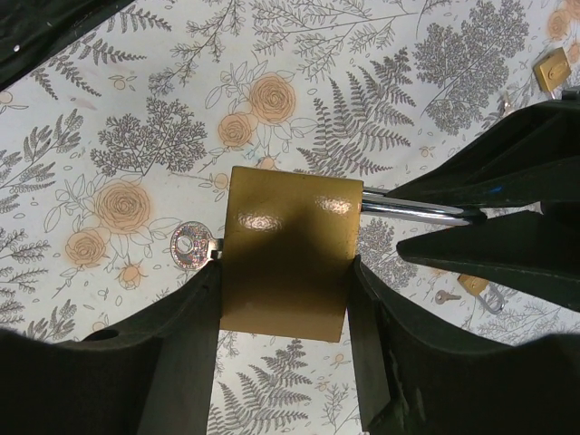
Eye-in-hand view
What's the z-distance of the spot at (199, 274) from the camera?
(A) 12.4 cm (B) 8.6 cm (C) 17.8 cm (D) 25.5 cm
(A)
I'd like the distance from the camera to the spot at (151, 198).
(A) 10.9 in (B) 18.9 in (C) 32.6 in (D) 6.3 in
(A)
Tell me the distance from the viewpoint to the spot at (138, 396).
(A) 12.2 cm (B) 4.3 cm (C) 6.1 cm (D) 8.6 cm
(C)
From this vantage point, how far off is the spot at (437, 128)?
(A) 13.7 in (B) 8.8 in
(A)
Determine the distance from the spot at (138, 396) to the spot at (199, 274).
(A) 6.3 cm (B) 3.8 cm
(A)
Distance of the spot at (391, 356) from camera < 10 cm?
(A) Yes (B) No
(A)
